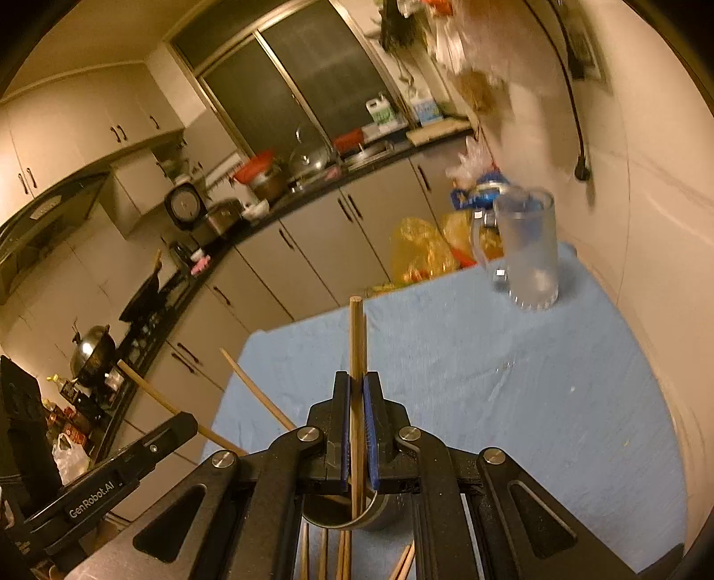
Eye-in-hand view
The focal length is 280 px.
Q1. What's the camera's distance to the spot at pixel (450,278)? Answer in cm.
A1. 45.0 cm

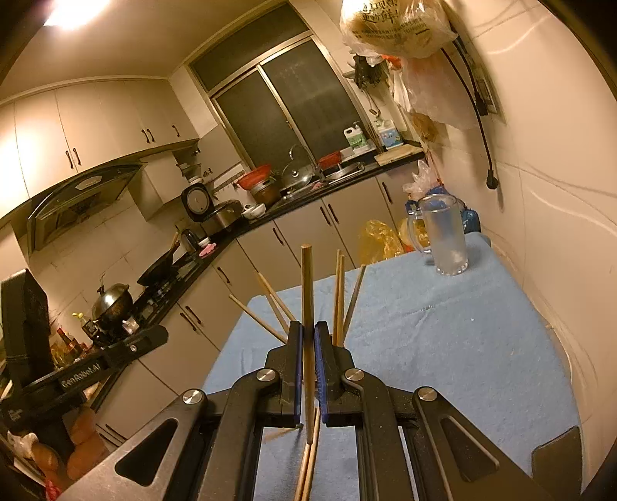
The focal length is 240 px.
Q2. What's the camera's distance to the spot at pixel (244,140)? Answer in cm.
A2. 190.2 cm

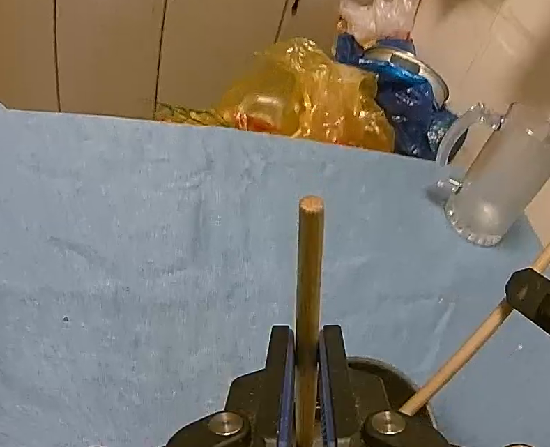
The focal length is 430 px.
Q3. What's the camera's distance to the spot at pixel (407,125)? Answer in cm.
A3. 82.7 cm

